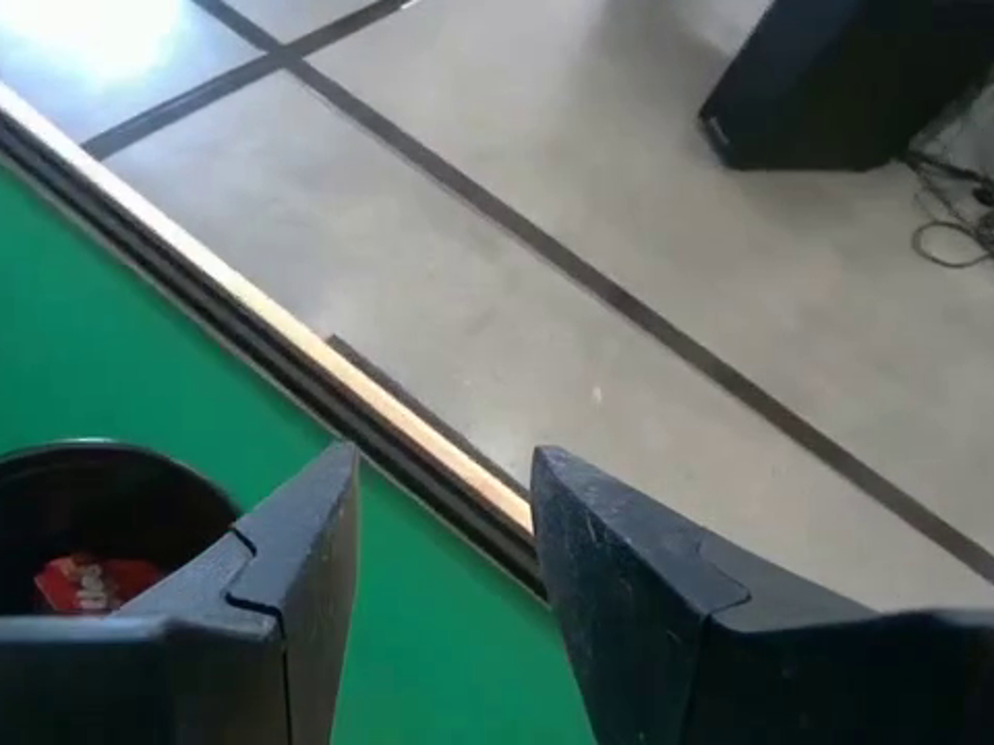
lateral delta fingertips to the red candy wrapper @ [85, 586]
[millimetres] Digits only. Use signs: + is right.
-149

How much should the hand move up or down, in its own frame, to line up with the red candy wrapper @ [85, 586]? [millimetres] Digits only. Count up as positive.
-137

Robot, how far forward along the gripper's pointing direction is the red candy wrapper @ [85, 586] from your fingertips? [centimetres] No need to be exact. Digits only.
15

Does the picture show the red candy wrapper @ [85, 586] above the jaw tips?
no

